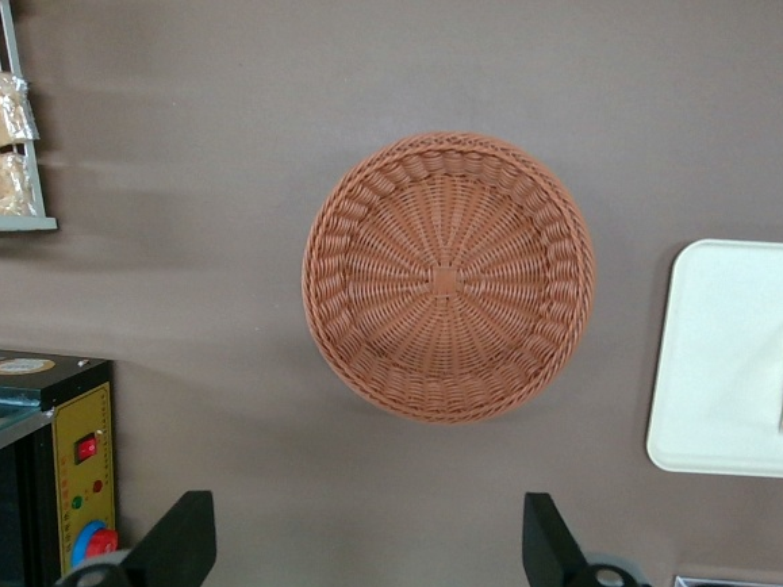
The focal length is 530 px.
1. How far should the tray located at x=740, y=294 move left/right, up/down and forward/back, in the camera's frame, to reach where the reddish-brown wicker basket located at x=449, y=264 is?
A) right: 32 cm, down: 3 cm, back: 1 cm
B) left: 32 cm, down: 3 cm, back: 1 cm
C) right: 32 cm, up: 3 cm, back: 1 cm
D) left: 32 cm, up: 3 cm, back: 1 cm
D
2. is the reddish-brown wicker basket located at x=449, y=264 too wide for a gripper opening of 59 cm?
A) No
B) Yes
A
